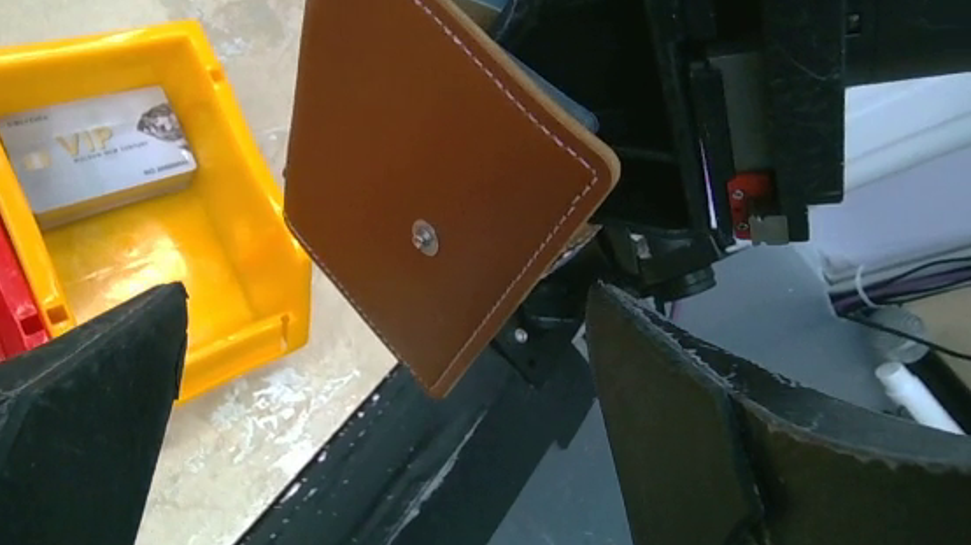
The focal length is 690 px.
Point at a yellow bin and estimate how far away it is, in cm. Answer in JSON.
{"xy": [218, 235], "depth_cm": 39.7}
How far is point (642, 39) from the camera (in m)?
0.125
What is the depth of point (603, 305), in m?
0.133
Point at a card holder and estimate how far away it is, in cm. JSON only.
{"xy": [442, 181], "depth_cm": 14.2}
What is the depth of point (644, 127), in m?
0.137
